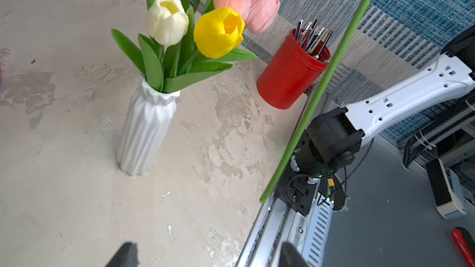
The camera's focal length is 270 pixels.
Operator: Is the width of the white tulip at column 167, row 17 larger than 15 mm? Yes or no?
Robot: yes
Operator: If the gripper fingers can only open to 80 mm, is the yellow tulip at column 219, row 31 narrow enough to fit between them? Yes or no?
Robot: yes
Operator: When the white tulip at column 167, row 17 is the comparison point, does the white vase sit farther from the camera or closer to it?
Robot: farther
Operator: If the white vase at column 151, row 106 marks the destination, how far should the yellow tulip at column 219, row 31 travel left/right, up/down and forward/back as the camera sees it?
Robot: 77 mm left, 55 mm down and 121 mm forward
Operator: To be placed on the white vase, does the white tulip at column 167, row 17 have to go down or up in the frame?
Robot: down
